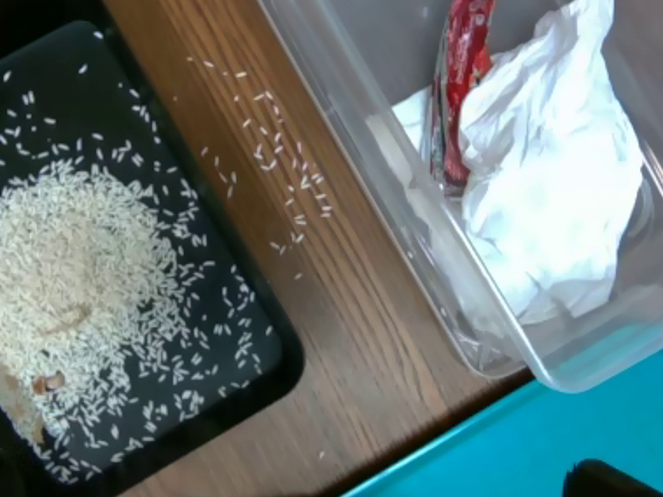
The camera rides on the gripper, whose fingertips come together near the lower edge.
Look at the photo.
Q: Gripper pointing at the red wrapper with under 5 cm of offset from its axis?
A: no
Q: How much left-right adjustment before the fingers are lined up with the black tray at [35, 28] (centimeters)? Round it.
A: left 16
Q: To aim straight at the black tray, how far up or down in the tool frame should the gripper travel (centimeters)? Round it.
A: up 6
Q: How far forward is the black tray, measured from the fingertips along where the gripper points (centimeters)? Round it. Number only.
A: 30
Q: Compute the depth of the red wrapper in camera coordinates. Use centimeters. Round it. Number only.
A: 34
